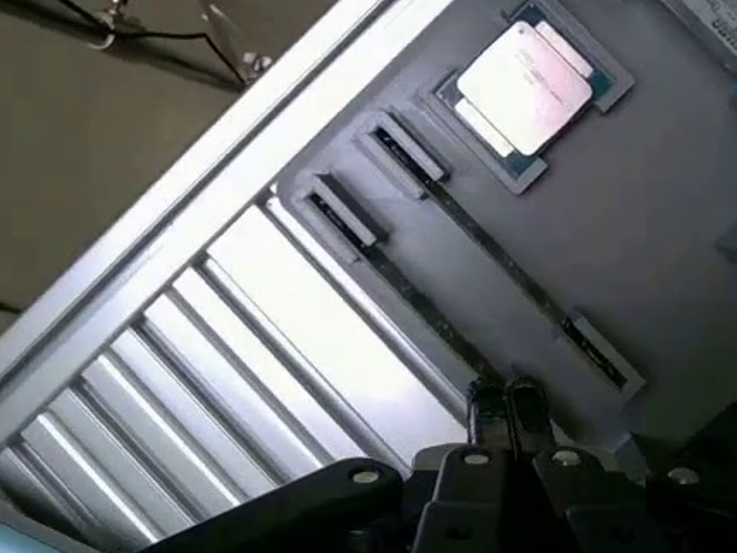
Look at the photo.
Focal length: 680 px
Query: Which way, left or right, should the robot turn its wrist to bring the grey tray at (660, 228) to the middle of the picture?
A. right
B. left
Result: A. right
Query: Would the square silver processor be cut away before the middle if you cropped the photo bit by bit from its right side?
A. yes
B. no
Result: A. yes
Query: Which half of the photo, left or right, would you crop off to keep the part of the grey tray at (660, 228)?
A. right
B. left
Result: B. left
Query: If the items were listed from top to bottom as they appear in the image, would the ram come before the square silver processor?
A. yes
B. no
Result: B. no
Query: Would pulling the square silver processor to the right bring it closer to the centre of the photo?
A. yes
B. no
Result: B. no
